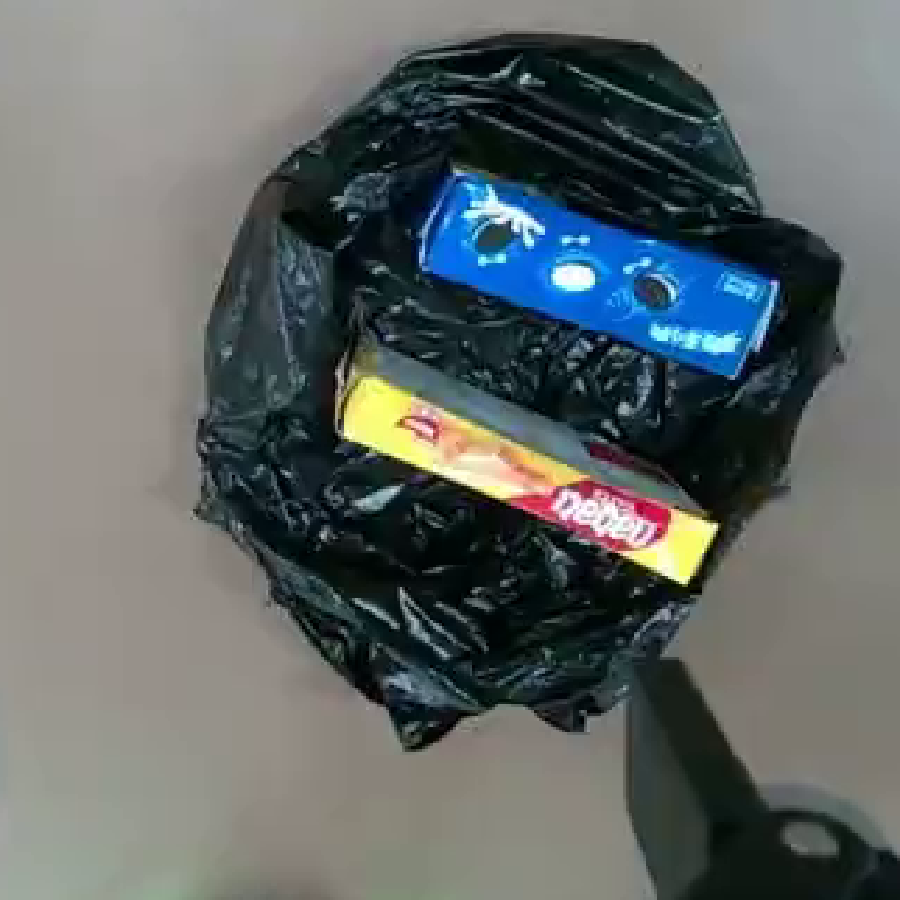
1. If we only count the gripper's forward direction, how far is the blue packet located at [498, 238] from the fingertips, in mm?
About 383 mm
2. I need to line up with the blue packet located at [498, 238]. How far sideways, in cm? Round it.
Right by 6 cm
